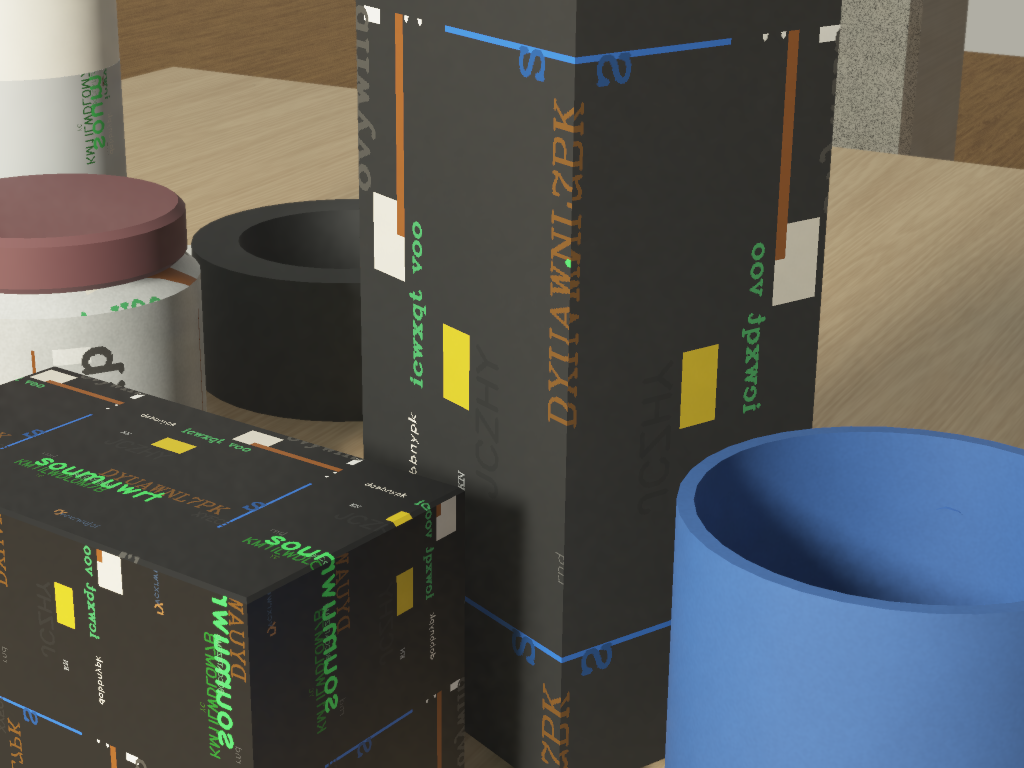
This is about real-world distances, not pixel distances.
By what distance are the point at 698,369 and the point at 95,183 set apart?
0.702 ft

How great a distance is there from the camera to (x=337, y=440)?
24.20 inches

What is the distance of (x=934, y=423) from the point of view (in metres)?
0.64

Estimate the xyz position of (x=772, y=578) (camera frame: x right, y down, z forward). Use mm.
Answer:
(42, 31, 306)

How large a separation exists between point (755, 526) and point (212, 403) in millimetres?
317

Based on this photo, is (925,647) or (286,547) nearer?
(925,647)

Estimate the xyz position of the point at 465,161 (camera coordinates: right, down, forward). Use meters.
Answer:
(-0.010, -0.046, 0.396)

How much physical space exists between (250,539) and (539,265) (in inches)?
3.15

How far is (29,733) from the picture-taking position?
0.38m

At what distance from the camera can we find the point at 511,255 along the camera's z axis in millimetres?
389

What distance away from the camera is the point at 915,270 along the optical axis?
0.80 meters

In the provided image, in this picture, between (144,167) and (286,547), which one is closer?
(286,547)

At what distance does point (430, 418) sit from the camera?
1.402 ft

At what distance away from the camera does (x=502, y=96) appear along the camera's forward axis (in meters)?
0.38

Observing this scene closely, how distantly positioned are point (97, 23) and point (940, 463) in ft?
1.01

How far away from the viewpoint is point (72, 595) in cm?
36.3

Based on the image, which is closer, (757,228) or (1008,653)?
(1008,653)

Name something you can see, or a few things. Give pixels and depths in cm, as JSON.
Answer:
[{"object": "mug", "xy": [837, 651], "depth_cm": 30.1}]
